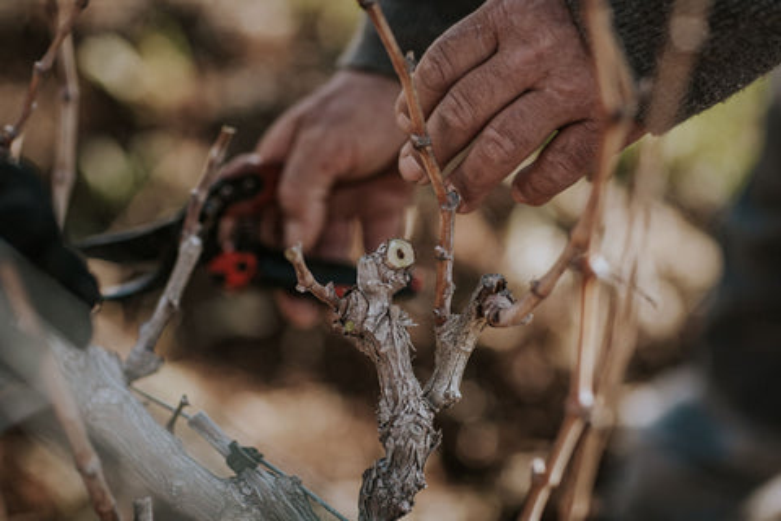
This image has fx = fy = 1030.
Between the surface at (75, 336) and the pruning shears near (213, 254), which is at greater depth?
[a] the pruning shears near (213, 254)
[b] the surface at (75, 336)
a
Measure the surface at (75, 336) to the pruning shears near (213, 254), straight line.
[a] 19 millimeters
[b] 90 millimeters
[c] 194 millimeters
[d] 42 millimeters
c
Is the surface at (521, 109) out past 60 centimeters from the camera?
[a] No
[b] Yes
a
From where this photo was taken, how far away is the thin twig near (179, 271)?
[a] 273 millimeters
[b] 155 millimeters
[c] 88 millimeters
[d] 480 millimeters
d
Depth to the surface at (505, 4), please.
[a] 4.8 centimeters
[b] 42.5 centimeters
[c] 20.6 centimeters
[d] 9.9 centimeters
b
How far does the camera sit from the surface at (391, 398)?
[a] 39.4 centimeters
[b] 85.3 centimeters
a
